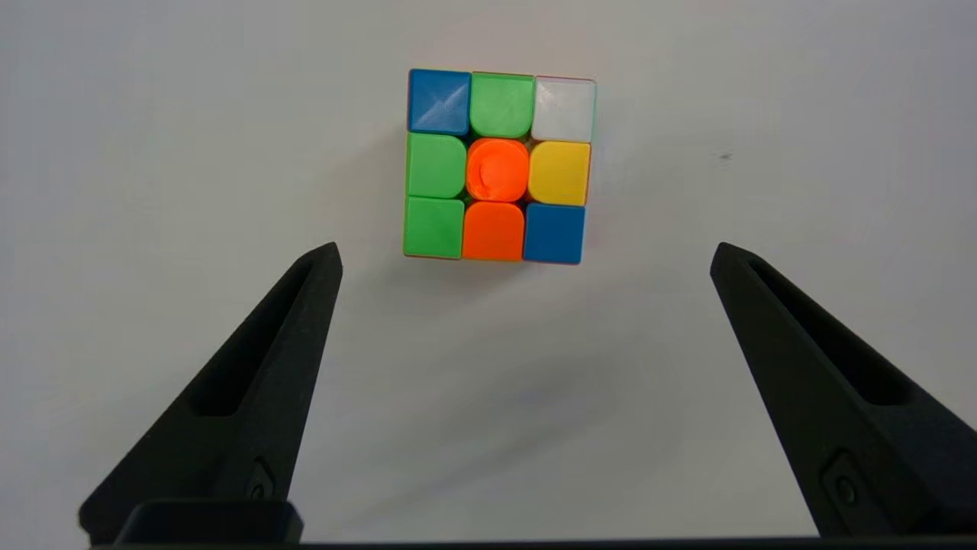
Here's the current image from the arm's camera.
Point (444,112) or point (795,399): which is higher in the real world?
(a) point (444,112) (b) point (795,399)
b

